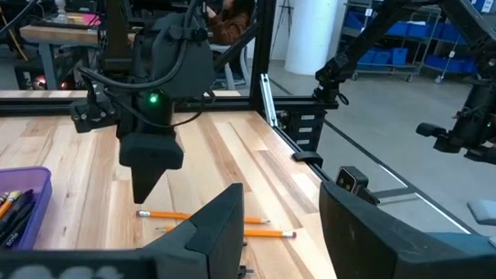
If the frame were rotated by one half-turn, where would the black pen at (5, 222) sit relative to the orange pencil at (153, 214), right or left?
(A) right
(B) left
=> A
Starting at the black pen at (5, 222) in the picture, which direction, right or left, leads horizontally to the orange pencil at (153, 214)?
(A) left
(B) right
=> B
